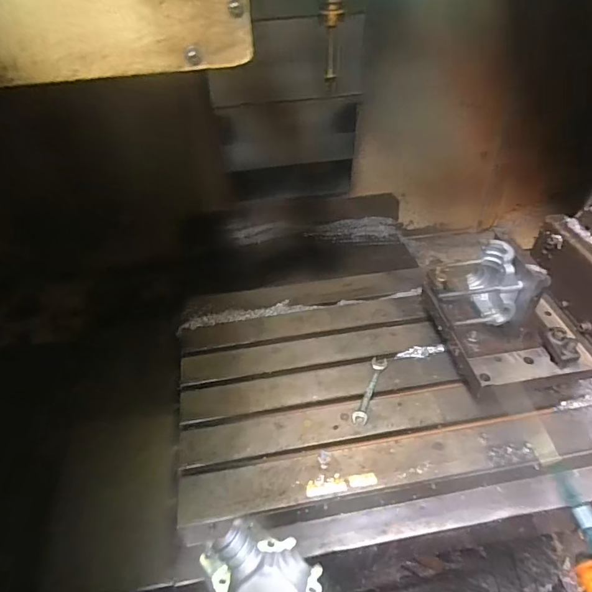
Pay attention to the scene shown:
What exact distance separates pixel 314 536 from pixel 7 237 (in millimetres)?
1214

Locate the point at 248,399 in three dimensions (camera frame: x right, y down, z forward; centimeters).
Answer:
(-10.6, 23.1, 101.3)

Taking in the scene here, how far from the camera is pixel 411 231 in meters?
2.25

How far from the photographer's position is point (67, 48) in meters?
0.46

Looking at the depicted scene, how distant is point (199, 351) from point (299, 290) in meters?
0.33

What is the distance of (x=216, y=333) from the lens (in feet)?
3.84

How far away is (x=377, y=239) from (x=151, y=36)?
1.73m

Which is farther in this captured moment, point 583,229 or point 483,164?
point 483,164

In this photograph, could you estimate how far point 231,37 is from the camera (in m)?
0.48

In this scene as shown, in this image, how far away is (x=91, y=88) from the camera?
50.61 inches

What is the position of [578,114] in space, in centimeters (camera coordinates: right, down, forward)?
(123.7, -79.5, 199.0)

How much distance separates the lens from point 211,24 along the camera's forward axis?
472 mm

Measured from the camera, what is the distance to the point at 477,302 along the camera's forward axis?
3.049ft

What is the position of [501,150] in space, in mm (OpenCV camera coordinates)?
(953, -676, 2105)

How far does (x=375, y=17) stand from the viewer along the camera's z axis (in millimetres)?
1620

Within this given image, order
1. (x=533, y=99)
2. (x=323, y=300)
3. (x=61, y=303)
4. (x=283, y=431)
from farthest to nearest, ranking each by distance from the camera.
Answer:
(x=533, y=99) → (x=61, y=303) → (x=323, y=300) → (x=283, y=431)

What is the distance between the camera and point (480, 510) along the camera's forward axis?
900mm

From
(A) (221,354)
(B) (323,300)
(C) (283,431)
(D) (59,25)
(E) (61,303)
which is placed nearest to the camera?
(D) (59,25)

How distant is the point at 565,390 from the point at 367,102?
1324 millimetres

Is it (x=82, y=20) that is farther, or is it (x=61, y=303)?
(x=61, y=303)

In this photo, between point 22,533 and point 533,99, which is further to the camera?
point 533,99

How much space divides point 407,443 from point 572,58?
5.959 ft

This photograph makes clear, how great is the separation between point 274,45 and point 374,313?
3.014 ft
